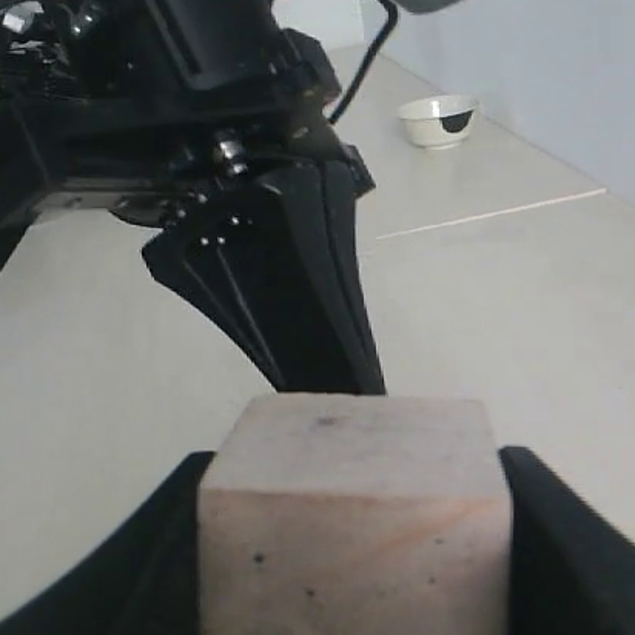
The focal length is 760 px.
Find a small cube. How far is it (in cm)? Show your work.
Position in the image: (349, 547)
Opposite edges: (199, 543), (509, 543)
Apparent size = 509 - 199 = 310 px
Actual size ≈ 3.7 cm
Distance from the camera = focal length * actual size / apparent size = 760 * 3.7 / 310 = 9.1 cm
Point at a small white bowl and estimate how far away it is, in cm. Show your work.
Position in the image: (438, 117)
Opposite edges: (404, 126), (471, 118)
Apparent size = sqrt((471 - 404)^2 + (126 - 118)^2) = 67 px
Actual size ≈ 9.8 cm
Distance from the camera = focal length * actual size / apparent size = 760 * 9.8 / 67 = 111.2 cm
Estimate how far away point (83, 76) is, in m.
0.228
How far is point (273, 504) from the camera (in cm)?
9.0
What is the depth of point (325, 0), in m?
2.072
